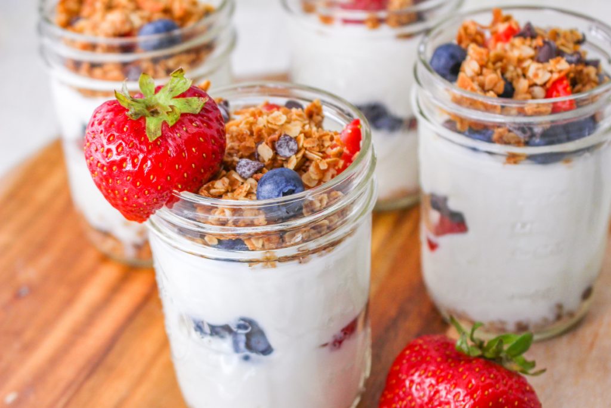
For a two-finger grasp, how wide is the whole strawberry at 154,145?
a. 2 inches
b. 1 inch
a
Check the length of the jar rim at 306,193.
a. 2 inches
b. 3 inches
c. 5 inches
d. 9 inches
b
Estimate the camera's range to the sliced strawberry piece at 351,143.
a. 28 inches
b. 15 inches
b
